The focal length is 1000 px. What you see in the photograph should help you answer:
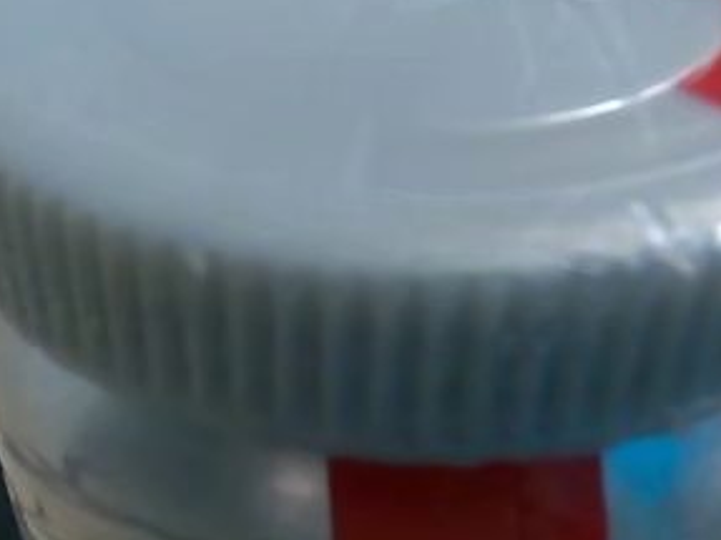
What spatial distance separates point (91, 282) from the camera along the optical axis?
54 mm

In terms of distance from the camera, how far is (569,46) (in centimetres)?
6.4

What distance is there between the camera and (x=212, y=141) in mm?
56

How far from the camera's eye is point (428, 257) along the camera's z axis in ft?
0.163

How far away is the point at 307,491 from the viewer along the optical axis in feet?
0.191

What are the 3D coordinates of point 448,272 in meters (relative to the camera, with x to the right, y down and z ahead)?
(0.004, 0.000, 0.049)

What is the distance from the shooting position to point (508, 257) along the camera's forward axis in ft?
0.163

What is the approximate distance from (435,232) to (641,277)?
0.011 meters

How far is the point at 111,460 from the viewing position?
61 millimetres

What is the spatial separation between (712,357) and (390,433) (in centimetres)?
1.8

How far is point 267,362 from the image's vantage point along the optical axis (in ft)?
0.174

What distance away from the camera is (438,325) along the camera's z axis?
0.051m

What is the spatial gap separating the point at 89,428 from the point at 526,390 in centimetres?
2.7

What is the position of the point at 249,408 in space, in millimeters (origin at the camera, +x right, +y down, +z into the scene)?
(-6, 8, 55)

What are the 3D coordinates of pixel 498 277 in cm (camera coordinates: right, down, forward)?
(0.7, 0.0, 5.0)
